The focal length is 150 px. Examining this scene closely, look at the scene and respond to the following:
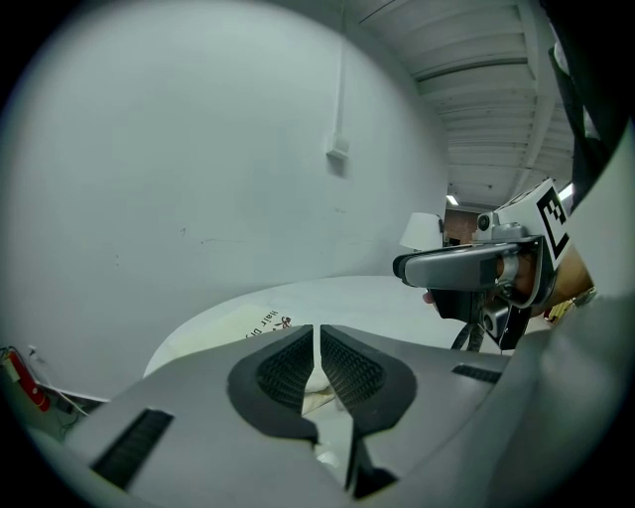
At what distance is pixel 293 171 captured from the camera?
1.603 ft

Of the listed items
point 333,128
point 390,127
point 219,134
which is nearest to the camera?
point 219,134

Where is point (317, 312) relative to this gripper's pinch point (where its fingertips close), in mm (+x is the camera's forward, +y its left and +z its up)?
(322, 9, -121)

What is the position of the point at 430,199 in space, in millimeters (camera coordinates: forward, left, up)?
(1193, -1084, 525)

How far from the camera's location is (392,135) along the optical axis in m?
0.719

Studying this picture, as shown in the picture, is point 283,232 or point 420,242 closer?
point 283,232

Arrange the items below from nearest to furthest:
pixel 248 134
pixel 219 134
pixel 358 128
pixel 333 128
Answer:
pixel 219 134 < pixel 248 134 < pixel 333 128 < pixel 358 128

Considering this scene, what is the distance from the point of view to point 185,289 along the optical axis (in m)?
0.374

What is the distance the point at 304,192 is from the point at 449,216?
6.104m

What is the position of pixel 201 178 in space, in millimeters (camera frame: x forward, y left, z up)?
(340, 334, 221)

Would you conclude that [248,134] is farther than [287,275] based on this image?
No

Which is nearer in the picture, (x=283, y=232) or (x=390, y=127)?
(x=283, y=232)

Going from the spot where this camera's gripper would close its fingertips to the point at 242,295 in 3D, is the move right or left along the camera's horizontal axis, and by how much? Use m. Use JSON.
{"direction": "left", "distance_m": 0.259}

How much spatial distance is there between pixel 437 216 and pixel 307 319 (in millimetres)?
680

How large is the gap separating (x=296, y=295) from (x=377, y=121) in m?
0.980

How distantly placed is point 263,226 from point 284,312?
284 mm

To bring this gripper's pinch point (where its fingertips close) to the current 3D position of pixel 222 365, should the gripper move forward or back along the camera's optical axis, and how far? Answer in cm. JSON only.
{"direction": "back", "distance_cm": 6.1}

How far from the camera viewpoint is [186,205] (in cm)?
33.5

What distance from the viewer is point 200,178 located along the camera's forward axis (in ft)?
1.110

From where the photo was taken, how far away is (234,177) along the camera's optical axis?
1.286 feet

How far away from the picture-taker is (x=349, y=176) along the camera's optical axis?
627 millimetres

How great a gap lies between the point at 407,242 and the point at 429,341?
0.454 metres

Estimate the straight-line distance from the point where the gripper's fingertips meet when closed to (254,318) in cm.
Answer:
22.2

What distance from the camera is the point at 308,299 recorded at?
49.6 cm

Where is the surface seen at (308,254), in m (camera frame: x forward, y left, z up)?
(0.606, 0.039, -0.001)

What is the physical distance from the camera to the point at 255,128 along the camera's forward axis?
377mm

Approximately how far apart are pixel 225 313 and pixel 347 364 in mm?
410
